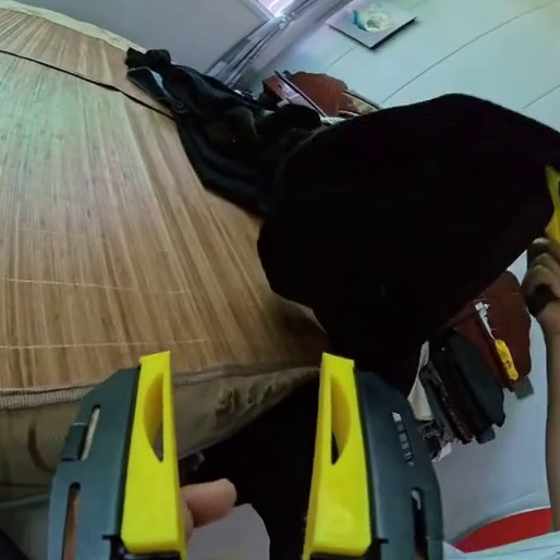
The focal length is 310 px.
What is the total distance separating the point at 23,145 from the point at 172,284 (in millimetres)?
321

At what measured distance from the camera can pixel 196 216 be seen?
22.74 inches

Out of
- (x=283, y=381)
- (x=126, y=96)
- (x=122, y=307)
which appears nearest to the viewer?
(x=122, y=307)

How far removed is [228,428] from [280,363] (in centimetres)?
13.3

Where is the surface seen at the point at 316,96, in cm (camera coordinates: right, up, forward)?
(27.6, 130.5, 203.4)

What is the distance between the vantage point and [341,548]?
0.162ft

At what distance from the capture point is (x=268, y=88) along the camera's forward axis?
2.18 metres

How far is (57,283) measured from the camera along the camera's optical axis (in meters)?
0.26

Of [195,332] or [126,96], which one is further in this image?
[126,96]

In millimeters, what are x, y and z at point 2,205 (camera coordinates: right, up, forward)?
(-305, 109, 262)

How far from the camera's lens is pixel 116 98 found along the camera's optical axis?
0.67m

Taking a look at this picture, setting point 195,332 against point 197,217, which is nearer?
point 195,332

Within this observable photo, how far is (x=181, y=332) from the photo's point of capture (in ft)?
1.15

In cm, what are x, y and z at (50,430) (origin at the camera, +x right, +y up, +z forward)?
(-19.5, -11.6, 19.0)

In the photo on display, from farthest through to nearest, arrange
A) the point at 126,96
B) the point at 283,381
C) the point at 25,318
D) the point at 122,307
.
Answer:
the point at 126,96, the point at 283,381, the point at 122,307, the point at 25,318

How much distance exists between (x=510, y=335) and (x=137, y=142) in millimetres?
1693

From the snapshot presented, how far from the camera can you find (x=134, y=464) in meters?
0.06

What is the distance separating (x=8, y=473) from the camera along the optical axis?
161 mm

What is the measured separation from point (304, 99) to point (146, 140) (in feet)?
5.56

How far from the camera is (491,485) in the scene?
1.30 metres

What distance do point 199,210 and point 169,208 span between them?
8.8 centimetres

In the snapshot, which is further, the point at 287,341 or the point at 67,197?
the point at 287,341

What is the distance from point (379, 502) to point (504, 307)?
5.622ft
